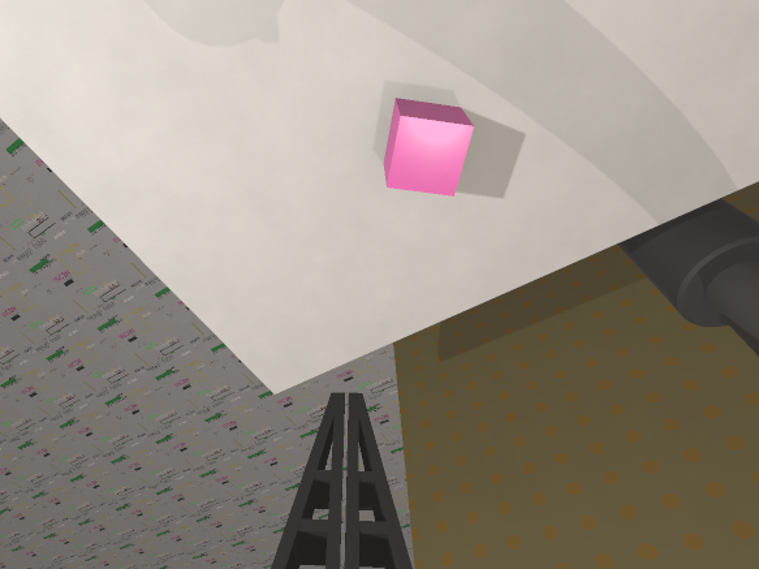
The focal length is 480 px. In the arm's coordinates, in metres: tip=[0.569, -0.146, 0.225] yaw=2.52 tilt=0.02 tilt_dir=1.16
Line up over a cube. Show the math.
Cube: pixel (426, 147)
Going straight down, the gripper lands at: (352, 137)
Error right in the picture ≈ 0.047 m
Error up in the picture ≈ 0.008 m, ignoring height (the point only appears below the landing spot because of the viewpoint)
Picture right, in the arm's axes = (cos(yaw), sin(yaw)) = (cos(2.52), sin(2.52)) = (-0.813, 0.582)
Picture up, in the arm's axes = (-sin(yaw), cos(yaw)) = (-0.582, -0.813)
Move = error right × picture right + error up × picture up = 0.047 × (-0.813, 0.582) + 0.008 × (-0.582, -0.813) = (-0.043, 0.021) m
New position = tip + move = (0.569, -0.146) + (-0.043, 0.021) = (0.526, -0.125) m
Length of the move = √((-0.043)² + 0.021²) = 0.048 m
Lined up before moving (within 0.02 m)? 0.048 ≥ 0.02, so no
